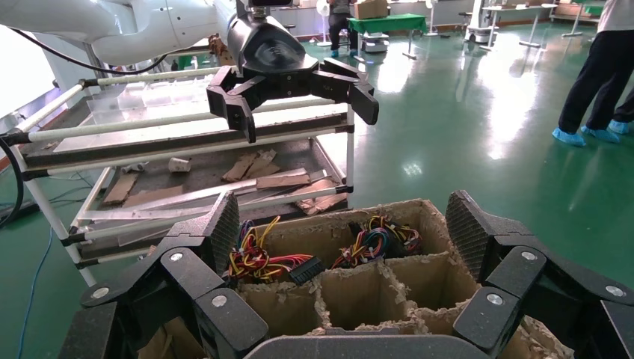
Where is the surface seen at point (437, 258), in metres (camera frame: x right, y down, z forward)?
(0.151, 0.096, 0.417)

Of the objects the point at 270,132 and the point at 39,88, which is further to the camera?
the point at 39,88

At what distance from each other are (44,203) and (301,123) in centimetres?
89.8

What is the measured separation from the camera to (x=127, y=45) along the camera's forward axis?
51.4cm

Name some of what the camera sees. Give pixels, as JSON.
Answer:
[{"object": "metal rack", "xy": [202, 153]}]

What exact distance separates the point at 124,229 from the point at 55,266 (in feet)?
3.237

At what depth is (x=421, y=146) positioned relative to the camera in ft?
9.291

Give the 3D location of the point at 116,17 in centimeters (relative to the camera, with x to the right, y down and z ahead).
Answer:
(-31.2, -25.4, 49.6)

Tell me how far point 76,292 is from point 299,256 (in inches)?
71.29

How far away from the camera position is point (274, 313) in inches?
15.69

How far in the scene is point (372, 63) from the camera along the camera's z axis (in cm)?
519.2

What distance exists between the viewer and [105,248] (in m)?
1.244

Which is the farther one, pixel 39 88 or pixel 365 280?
pixel 39 88

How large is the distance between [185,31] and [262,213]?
0.914m

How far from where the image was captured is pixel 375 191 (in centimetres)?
227.4

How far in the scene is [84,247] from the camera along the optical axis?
4.077ft

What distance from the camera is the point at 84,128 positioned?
0.973 m
